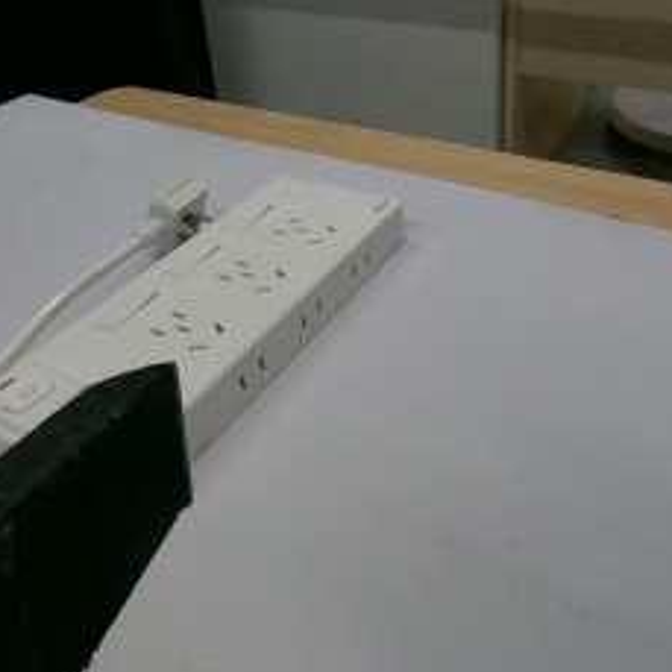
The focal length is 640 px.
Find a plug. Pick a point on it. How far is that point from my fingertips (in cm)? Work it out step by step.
Where the fingertips would meet: at (468, 380), depth: about 11.2 cm
Plug: at (174, 212), depth: about 34.7 cm
Forward = object depth - fingertip depth = 34.7 - 11.2 = 23.5 cm
Right of the fingertips: about -14.2 cm
Down from the fingertips: about -7.7 cm
Distance = sqrt(forward^2 + right^2 + down^2) = sqrt(23.5^2 + (-14.2)^2 + (-7.7)^2) = 28.5 cm
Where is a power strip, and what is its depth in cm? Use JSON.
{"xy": [227, 306], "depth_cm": 28.6}
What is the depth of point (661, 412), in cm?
25.7
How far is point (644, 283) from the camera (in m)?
0.325
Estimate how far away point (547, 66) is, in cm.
141.7
